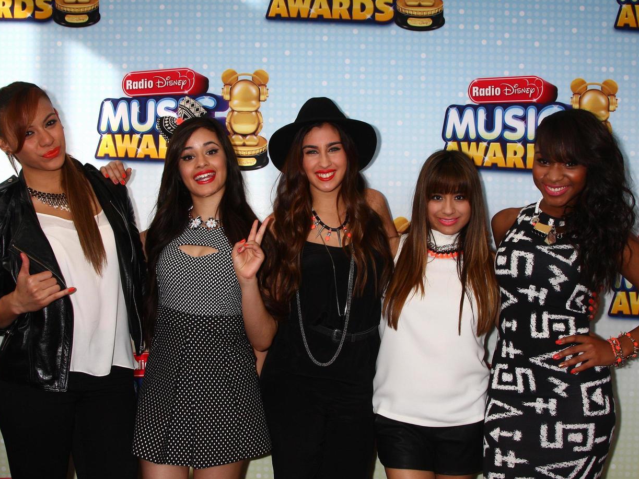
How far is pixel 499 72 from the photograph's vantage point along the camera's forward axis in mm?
3099

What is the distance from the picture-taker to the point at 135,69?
3.23 meters

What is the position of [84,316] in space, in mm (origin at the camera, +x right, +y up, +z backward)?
(-956, -315, -2260)

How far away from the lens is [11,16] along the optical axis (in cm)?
326

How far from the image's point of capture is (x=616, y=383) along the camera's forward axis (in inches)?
125

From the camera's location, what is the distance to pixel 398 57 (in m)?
3.11

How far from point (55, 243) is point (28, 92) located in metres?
0.62

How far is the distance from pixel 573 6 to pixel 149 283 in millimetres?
2735

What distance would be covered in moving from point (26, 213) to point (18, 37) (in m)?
1.64

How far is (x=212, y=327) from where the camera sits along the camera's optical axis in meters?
2.26

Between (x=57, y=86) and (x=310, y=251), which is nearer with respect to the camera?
(x=310, y=251)

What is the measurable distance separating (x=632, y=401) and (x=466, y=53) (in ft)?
7.32

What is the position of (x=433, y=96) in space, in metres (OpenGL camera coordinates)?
(0.65, 0.82, -3.13)

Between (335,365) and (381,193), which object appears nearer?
(335,365)

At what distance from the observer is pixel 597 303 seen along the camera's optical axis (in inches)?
89.2

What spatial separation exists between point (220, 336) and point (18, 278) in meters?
0.81

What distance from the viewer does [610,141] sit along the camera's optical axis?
7.01 ft

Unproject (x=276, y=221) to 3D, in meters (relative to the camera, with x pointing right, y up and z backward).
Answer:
(-0.20, 0.08, -2.56)

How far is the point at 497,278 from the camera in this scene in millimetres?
2293

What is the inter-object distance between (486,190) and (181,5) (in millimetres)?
2064
